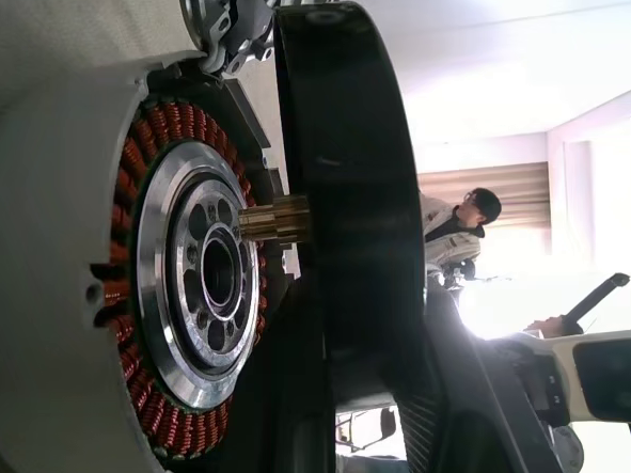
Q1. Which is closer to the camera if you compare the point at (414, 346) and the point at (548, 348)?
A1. the point at (414, 346)

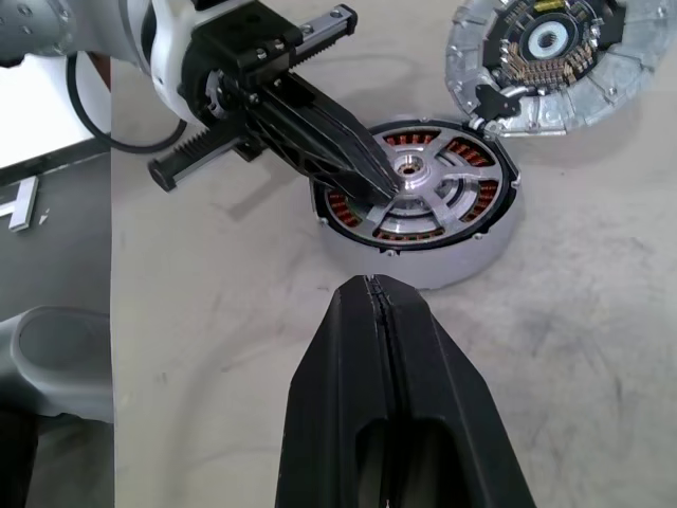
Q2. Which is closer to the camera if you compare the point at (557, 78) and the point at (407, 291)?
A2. the point at (407, 291)

